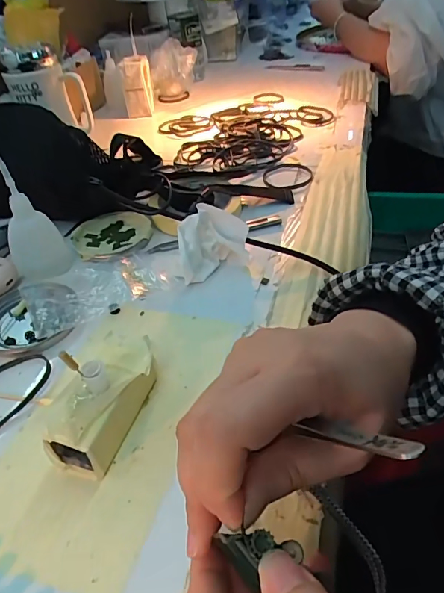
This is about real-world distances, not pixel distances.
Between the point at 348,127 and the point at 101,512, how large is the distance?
602 millimetres

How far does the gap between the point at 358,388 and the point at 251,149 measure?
0.459m

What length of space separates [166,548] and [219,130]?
1.880ft

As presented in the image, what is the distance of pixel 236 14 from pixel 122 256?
1.017 m

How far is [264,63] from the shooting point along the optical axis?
995 mm

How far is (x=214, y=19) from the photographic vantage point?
984mm

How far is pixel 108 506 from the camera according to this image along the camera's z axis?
23.4 cm

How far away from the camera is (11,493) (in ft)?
0.807

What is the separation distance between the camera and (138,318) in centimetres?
34.8

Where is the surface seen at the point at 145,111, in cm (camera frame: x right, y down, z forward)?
(-13.8, -33.2, 76.0)

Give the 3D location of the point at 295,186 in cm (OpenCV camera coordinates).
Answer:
(8.6, -12.8, 49.1)

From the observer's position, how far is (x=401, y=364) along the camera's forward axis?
197 mm

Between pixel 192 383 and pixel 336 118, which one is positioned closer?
pixel 192 383

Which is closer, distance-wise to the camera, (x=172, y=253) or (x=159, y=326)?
(x=159, y=326)

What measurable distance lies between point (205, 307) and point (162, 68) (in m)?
0.631

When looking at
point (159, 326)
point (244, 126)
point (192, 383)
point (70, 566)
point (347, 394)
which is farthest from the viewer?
point (244, 126)

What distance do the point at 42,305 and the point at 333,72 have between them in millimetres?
801

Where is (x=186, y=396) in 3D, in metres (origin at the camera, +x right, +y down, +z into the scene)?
(-0.024, 0.068, 0.289)

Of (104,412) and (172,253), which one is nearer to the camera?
(104,412)

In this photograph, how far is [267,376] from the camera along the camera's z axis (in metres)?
0.156

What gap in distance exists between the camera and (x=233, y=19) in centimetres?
115.8

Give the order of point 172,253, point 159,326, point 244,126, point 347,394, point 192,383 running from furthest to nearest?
point 244,126, point 172,253, point 159,326, point 192,383, point 347,394

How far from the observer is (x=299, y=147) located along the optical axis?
0.583 meters
